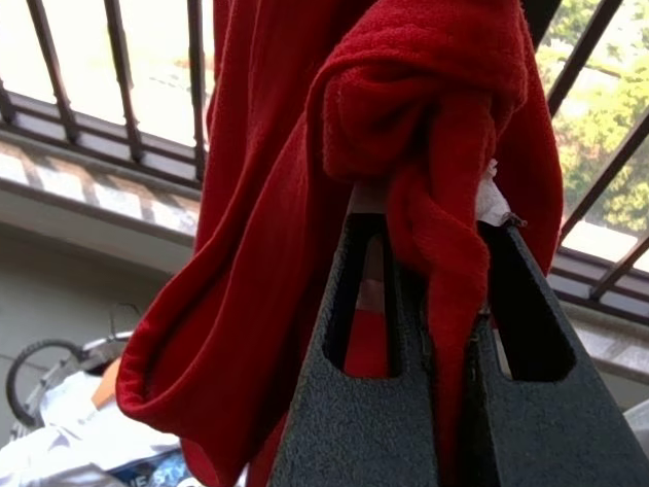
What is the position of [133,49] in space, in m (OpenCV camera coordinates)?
(-0.309, -0.315, 1.076)

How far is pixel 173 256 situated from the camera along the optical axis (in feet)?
4.479

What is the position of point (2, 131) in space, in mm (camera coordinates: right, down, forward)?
(-609, -215, 1283)

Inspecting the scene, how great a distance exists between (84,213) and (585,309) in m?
0.936

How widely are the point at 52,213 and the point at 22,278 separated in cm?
17.5

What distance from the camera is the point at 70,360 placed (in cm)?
105.3

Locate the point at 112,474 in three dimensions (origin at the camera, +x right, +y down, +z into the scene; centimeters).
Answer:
(-28.9, 31.5, 95.4)

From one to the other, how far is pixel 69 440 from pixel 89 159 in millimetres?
534

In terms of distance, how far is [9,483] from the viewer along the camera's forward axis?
94.7 cm

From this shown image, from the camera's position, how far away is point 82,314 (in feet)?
4.632

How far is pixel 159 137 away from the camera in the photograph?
4.073ft

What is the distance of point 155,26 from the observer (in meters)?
1.035

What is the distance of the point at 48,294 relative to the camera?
1.430 m

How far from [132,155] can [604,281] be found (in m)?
0.882

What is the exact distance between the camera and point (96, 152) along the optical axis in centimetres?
125.7

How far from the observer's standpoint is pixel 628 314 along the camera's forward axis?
3.772 ft
